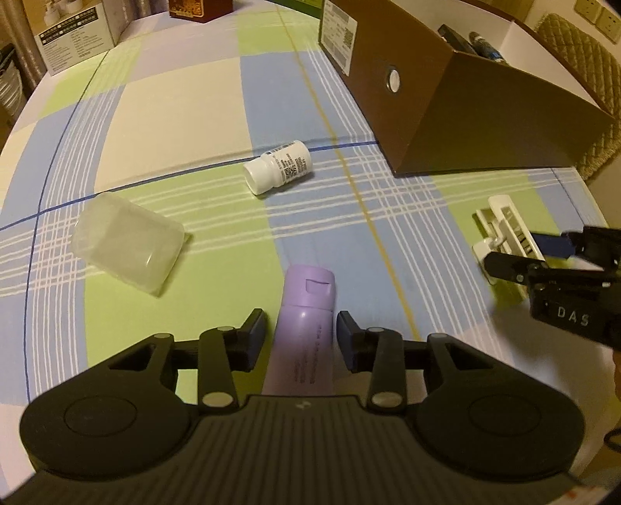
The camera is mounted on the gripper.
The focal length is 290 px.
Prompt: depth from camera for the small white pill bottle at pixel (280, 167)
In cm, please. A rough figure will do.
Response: Close to 20 cm.

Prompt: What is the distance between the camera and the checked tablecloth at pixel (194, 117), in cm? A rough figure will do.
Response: 24 cm or so.

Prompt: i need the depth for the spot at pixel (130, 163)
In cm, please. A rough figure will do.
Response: 21 cm from the camera.

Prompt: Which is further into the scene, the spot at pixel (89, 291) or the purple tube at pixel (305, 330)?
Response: That would be the spot at pixel (89, 291).

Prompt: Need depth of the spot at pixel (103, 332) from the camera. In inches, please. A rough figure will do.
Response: The spot at pixel (103, 332) sits about 6 in away.

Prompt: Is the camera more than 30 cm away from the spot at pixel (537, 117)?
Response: nope

